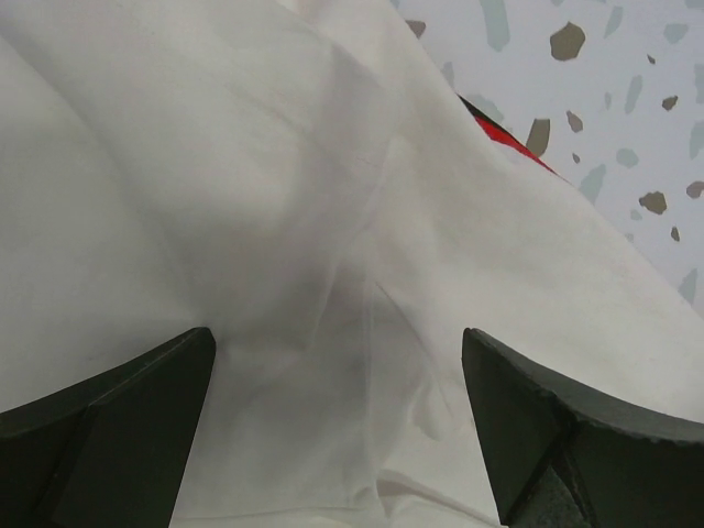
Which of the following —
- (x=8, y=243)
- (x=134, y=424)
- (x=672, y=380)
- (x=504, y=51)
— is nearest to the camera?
(x=134, y=424)

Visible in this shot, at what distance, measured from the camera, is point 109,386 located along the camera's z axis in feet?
0.304

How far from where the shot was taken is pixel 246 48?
0.140m

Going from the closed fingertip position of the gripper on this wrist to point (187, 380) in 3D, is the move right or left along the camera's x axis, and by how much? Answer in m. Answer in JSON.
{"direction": "left", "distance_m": 0.042}

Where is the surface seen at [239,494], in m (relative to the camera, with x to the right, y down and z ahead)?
(-0.043, 0.081, 0.153)

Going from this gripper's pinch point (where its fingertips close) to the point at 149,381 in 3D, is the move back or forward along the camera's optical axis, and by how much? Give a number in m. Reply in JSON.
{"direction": "back", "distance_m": 0.047}

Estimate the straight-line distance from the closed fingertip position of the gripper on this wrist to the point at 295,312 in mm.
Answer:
17

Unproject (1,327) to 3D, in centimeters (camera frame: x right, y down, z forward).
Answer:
(-11.0, 1.8, 13.1)

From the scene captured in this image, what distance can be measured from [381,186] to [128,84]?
88 millimetres

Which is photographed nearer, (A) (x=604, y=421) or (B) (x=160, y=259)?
(A) (x=604, y=421)

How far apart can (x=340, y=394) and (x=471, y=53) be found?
0.141m

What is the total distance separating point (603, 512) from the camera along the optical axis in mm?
66

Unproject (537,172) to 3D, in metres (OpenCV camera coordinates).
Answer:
(0.073, -0.039, 0.175)

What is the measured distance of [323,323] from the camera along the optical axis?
155mm

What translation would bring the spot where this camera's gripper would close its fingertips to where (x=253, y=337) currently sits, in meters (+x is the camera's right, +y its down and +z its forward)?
(-0.029, 0.000, 0.001)

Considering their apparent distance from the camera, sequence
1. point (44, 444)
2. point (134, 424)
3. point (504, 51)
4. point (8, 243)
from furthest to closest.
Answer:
point (504, 51) → point (8, 243) → point (134, 424) → point (44, 444)

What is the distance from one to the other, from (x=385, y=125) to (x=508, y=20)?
0.233ft

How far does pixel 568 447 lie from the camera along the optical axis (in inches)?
2.99

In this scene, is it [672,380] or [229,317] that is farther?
[672,380]

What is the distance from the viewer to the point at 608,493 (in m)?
0.064

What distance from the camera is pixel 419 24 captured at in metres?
0.159

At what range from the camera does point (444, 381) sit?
175 mm

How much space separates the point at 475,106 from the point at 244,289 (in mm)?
115

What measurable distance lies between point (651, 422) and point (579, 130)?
0.156m

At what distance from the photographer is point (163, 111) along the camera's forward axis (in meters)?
0.134

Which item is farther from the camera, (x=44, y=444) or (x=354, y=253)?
(x=354, y=253)

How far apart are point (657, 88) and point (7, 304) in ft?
0.904
